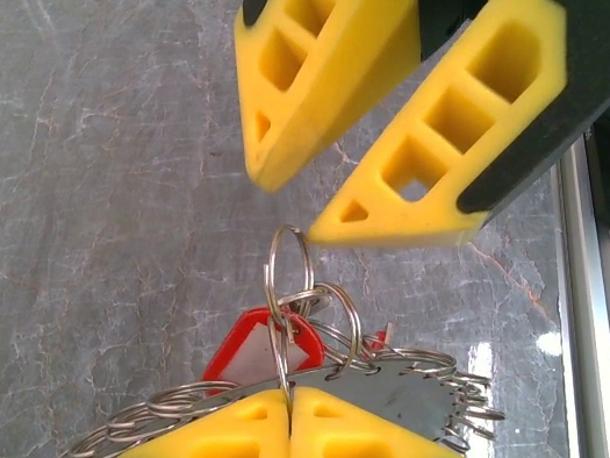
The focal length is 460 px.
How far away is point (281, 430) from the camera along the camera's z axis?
7.2 centimetres

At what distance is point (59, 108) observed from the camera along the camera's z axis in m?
0.329

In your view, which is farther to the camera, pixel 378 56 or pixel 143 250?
pixel 143 250

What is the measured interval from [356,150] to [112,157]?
168mm

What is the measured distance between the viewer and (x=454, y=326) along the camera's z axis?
25.7 centimetres

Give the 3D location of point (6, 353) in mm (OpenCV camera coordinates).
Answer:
(-156, 65, 228)

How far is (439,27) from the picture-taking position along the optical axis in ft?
0.423

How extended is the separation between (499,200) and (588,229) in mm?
265

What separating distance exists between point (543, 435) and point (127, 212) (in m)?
0.262

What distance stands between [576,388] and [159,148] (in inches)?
11.43

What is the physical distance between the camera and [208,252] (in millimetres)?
271

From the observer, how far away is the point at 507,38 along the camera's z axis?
0.264ft

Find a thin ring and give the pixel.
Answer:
(288,267)

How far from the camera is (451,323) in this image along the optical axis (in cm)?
25.7

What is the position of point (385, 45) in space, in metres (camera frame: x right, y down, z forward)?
(0.019, -0.044, 0.112)

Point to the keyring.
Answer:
[411,388]

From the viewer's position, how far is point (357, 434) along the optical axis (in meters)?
0.071

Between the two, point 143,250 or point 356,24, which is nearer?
point 356,24

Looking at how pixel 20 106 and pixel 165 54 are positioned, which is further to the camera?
pixel 165 54
